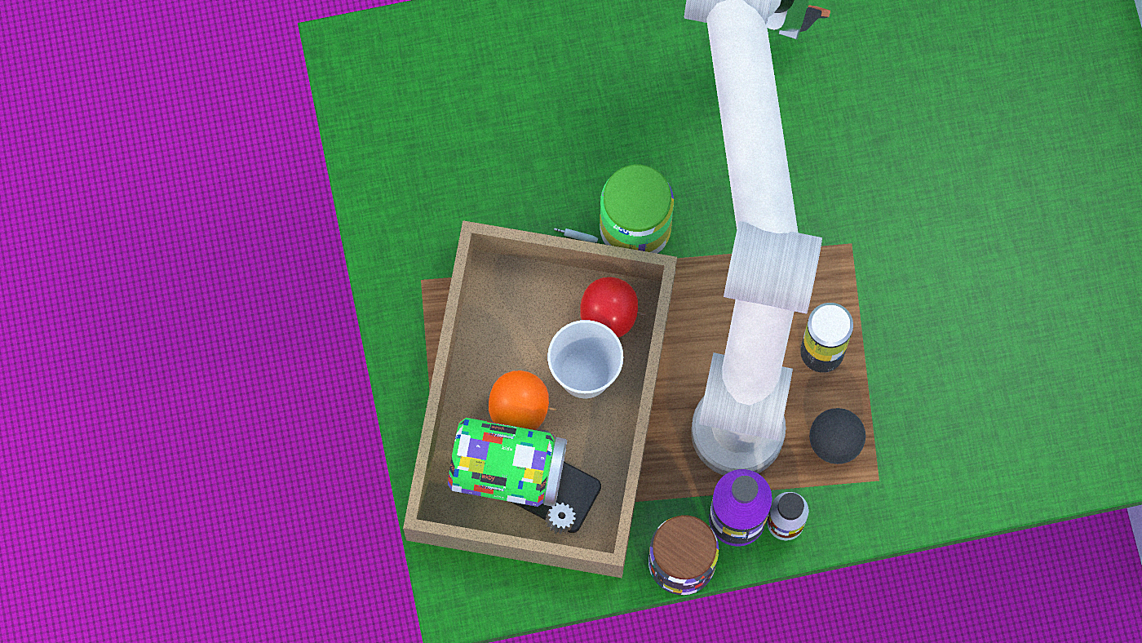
Looking through the camera, the bottle near [740, 507] is about 3.61 m away.
The vector from the cup near [585, 357] to the point at [294, 267] has a length of 0.96 m.
The distance between the lens and the cup near [585, 357] is 3.80 m.
The z-distance from the camera to the gear near [560, 518] is 3.74 m.
Seen from the camera, the point at [657, 75] lies at a depth of 3.90 m.
The camera is separated from the point at [294, 267] by 4.65 m.
The photo places the jar near [506, 463] at a depth of 3.64 m.
The depth of the point at [466, 284] is 3.82 m.
